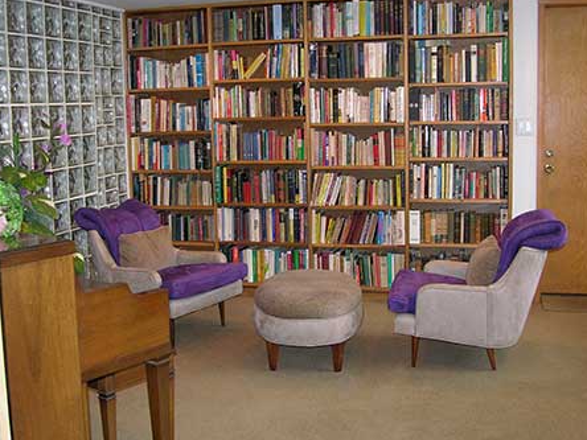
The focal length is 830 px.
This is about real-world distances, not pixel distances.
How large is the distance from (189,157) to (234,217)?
24.0 inches

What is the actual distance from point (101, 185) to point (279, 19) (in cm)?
189

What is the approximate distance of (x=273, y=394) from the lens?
4.36 metres

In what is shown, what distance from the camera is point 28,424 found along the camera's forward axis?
7.58 ft

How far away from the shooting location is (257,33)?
6.46 meters

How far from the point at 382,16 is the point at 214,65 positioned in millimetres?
1368

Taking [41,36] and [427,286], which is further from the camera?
[41,36]

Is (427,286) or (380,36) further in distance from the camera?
(380,36)

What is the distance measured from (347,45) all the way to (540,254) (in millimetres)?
2561

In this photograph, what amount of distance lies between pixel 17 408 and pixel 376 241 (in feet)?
14.6

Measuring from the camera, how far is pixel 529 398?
4.27m

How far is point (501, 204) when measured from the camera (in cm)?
632

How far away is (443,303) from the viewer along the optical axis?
460 cm

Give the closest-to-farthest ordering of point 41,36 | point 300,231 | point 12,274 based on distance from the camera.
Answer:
1. point 12,274
2. point 41,36
3. point 300,231

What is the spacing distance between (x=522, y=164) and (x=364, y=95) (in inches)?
51.1

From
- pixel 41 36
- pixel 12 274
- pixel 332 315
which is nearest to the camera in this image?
pixel 12 274

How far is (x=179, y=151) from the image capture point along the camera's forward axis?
6.76m

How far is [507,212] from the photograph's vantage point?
625 cm

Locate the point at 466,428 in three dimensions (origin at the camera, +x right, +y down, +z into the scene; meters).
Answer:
(0.80, 0.97, 3.89)

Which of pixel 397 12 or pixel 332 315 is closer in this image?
pixel 332 315

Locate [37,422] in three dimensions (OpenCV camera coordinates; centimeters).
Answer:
(-73, 58, 234)

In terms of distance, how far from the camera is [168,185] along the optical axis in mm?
6822

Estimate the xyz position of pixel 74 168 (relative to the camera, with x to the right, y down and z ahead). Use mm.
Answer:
(-1587, -374, 5966)
